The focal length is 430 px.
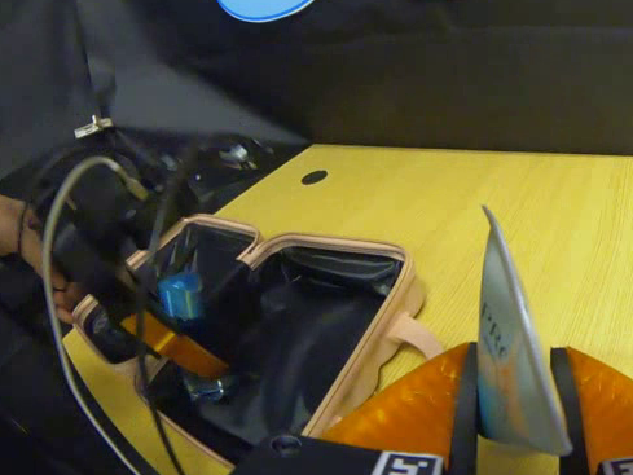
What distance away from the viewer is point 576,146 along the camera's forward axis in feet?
1.698

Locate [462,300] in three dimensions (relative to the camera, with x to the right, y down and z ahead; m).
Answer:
(0.149, 0.078, 0.417)

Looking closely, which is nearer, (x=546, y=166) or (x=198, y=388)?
(x=198, y=388)

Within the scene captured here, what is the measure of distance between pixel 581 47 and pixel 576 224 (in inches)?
10.43

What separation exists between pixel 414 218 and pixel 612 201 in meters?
0.276

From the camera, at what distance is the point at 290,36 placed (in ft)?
2.130

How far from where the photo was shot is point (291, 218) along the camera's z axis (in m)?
0.724

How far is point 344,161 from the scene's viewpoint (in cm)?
80.4

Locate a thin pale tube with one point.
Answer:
(509, 339)

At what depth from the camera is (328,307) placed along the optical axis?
1.569 ft

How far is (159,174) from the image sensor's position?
946mm

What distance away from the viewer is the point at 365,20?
545 mm

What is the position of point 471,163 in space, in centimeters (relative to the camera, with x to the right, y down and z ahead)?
(25.1, -13.6, 63.1)

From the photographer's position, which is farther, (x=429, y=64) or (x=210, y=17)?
(x=210, y=17)

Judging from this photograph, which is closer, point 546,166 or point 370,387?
point 370,387

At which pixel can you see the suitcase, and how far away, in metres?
(366,366), 0.336 metres

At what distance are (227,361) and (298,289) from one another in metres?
0.143

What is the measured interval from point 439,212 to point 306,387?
0.331m

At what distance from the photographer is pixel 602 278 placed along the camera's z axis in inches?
13.83
